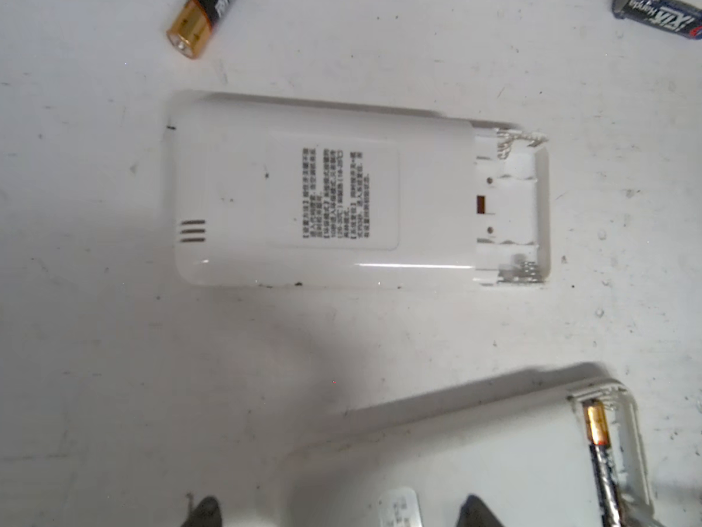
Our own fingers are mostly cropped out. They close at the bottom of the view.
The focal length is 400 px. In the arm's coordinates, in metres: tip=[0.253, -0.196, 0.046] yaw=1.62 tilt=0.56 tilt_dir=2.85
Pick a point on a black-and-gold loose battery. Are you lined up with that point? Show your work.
Black-and-gold loose battery: pixel (213, 2)
Going straight down, the gripper lands at: (316, 474)
Gap right in the picture ≈ -0.032 m
Gap up in the picture ≈ 0.137 m
Picture right, in the arm's axes = (cos(yaw), sin(yaw)) = (cos(1.62), sin(1.62)) = (-0.049, 0.999)
Picture up, in the arm's axes = (-sin(yaw), cos(yaw)) = (-0.999, -0.049)
Move = gap right · picture right + gap up · picture up = -0.032 · (-0.049, 0.999) + 0.137 · (-0.999, -0.049) = (-0.135, -0.039) m
Goal = tip + move = (0.253, -0.196) + (-0.135, -0.039) = (0.118, -0.235) m
Distance to move = √((-0.135)² + (-0.039)²) = 0.141 m
Lined up (within 0.02 m)? 0.141 ≥ 0.02, so no
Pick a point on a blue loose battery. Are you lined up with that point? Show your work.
Blue loose battery: pixel (666, 9)
Going straight down, the gripper lands at: (316, 474)
Gap right in the picture ≈ 0.141 m
Gap up in the picture ≈ 0.157 m
Picture right, in the arm's axes = (cos(yaw), sin(yaw)) = (cos(1.62), sin(1.62)) = (-0.049, 0.999)
Picture up, in the arm's axes = (-sin(yaw), cos(yaw)) = (-0.999, -0.049)
Move = gap right · picture right + gap up · picture up = 0.141 · (-0.049, 0.999) + 0.157 · (-0.999, -0.049) = (-0.164, 0.133) m
Goal = tip + move = (0.253, -0.196) + (-0.164, 0.133) = (0.089, -0.063) m
Distance to move = √((-0.164)² + 0.133²) = 0.211 m
Lined up (within 0.02 m)? 0.211 ≥ 0.02, so no
